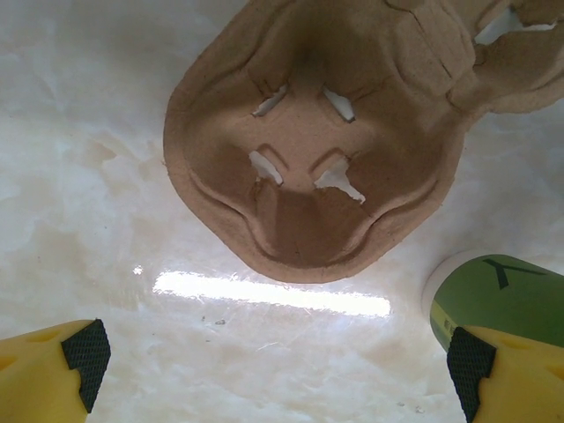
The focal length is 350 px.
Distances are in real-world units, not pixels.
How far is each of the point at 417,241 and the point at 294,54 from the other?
12.2 centimetres

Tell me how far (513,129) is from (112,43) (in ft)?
0.679

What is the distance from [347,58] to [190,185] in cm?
8.2

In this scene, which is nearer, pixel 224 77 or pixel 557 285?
pixel 224 77

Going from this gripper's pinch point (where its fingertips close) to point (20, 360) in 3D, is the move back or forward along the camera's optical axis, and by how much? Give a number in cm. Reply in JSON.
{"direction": "back", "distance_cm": 2.4}

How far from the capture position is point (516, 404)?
7.0 cm

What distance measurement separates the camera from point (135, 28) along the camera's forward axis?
15.2 centimetres

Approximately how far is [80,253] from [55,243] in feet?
0.041

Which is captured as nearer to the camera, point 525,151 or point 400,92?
point 400,92

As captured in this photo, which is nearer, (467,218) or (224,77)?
(224,77)

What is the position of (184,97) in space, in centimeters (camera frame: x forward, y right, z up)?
(12.0, -3.2, 4.0)

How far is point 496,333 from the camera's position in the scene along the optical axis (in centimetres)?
8.4

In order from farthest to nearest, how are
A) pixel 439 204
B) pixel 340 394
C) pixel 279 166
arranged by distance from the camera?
pixel 340 394 > pixel 279 166 > pixel 439 204

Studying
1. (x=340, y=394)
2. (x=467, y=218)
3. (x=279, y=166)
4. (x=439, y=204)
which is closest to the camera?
(x=439, y=204)

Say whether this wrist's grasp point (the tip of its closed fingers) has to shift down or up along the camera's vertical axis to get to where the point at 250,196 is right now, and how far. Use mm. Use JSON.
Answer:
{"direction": "up", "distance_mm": 42}

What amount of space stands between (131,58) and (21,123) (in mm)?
59

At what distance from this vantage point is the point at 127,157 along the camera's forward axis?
6.57 inches

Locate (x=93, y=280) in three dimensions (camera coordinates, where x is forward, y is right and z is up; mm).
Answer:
(182, -97, -35)

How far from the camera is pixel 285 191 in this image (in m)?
0.178

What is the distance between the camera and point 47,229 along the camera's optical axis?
0.564 feet

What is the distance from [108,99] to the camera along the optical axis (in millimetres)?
159

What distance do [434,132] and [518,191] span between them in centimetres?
9.5

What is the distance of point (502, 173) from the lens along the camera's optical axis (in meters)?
0.193

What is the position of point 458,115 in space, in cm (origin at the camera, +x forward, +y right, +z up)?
(13.9, 7.4, 4.0)

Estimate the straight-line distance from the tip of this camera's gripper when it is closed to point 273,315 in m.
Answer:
0.110

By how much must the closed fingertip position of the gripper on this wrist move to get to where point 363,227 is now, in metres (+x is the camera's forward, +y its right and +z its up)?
(0.054, 0.036, 0.029)

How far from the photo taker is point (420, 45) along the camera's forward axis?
0.408 feet
